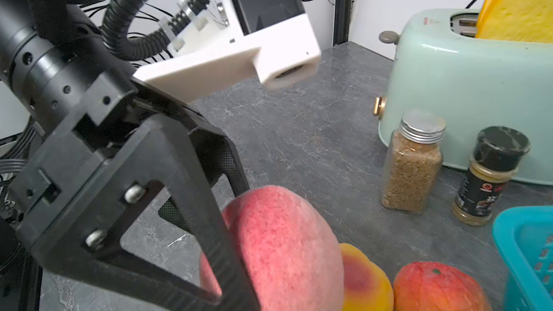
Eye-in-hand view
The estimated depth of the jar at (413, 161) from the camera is 30.8 cm.
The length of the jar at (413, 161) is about 11.4 cm.
